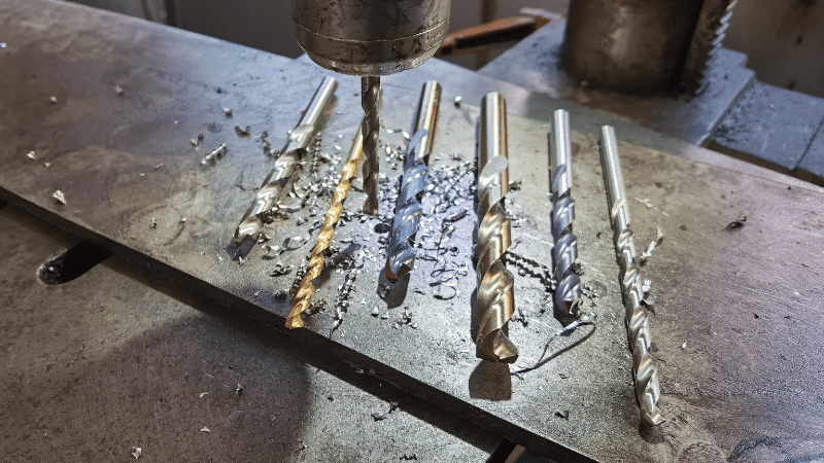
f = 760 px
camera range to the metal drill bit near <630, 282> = 288 mm
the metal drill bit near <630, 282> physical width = 6 mm
